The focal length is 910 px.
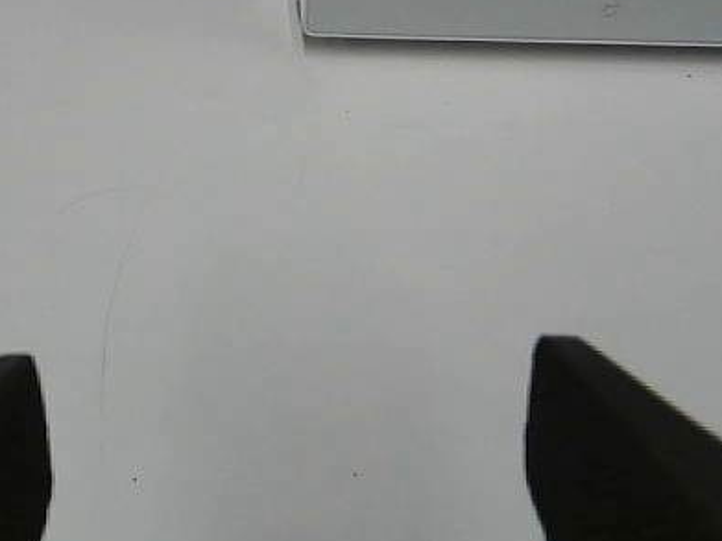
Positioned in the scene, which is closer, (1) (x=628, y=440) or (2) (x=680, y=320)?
(1) (x=628, y=440)

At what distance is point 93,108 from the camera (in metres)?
0.463

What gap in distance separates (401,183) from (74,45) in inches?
7.96

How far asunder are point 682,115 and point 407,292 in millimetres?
192

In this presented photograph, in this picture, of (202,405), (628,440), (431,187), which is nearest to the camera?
(628,440)

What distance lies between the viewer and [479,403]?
1.243 ft

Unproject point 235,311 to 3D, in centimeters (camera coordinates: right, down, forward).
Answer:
(-5.4, 1.8, 39.4)

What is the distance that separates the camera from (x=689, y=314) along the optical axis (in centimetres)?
41.3

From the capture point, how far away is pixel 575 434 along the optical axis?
0.358ft

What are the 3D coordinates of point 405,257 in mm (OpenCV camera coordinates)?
(20, -6, 421)

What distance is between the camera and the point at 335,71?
49.5cm

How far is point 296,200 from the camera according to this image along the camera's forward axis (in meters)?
0.436

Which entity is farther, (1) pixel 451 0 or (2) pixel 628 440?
(1) pixel 451 0

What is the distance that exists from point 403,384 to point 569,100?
20.0 centimetres

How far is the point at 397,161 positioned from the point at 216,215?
0.097 m

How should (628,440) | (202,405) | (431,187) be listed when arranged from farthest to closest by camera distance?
(431,187) > (202,405) > (628,440)

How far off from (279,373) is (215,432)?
37mm

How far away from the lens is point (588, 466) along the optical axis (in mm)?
106

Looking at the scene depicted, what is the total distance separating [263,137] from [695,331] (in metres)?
0.220

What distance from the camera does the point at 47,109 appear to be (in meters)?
0.458

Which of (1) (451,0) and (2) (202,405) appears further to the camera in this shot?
(1) (451,0)

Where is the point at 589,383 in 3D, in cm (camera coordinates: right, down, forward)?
(2.6, 1.3, 10.7)

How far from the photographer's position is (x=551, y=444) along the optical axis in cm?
11.7
